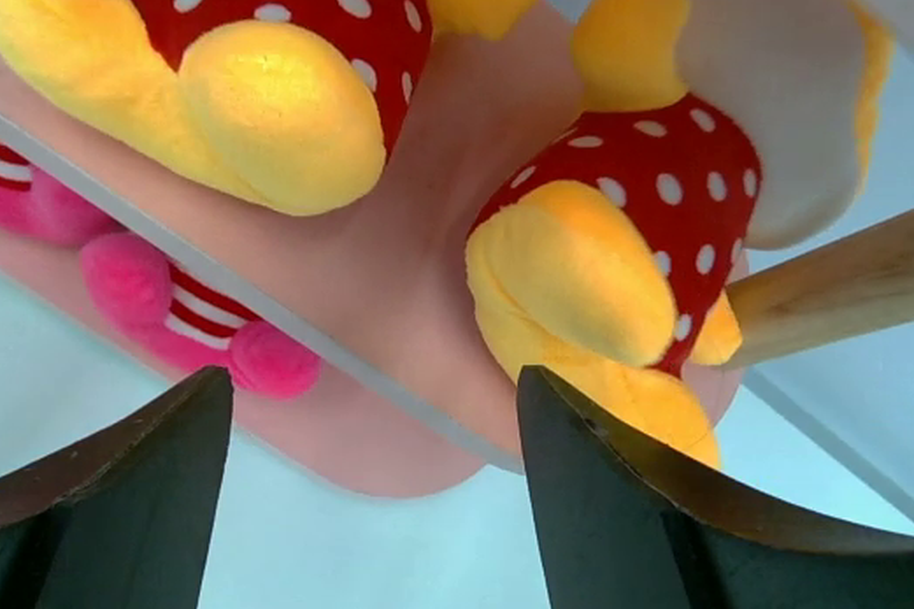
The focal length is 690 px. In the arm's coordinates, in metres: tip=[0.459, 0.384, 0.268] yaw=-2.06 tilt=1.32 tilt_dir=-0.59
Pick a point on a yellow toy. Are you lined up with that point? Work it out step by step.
Yellow toy: pixel (732, 69)
Going straight down, the gripper lands at: (197, 503)
Offset right in the image ≈ 0.089 m
Offset up in the image ≈ 0.087 m
Image right, in the arm's axes = (cos(yaw), sin(yaw)) = (cos(-2.06), sin(-2.06)) = (-0.470, -0.883)
Image up, in the arm's axes = (-sin(yaw), cos(yaw)) = (0.883, -0.470)
Move = offset right × image right + offset up × image up = 0.089 × (-0.470, -0.883) + 0.087 × (0.883, -0.470) = (0.035, -0.119) m
Goal = tip + move = (0.459, 0.384) + (0.035, -0.119) = (0.494, 0.265) m
Length of the move = √(0.035² + (-0.119)²) = 0.124 m
Lined up (within 0.02 m)? 0.124 ≥ 0.02, so no
